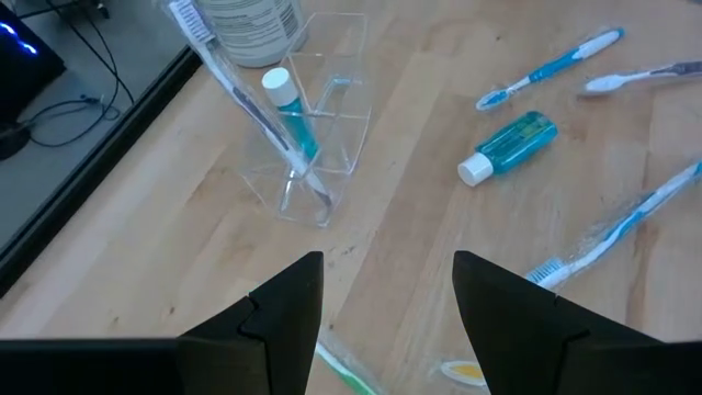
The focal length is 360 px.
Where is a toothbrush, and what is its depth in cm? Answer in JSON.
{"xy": [581, 53], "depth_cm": 35.1}
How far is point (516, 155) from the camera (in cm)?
29.5
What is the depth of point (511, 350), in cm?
7.4
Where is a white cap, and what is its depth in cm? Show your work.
Location: (476, 166)
Opposite edges: (462, 178), (488, 160)
Apparent size = √((488 − 462)² + (178 − 160)²) = 32 px
Actual size ≈ 2.6 cm
Depth = focal length × actual size / apparent size = 360 × 2.6 / 32 = 29.2 cm
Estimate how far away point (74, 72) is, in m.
1.960
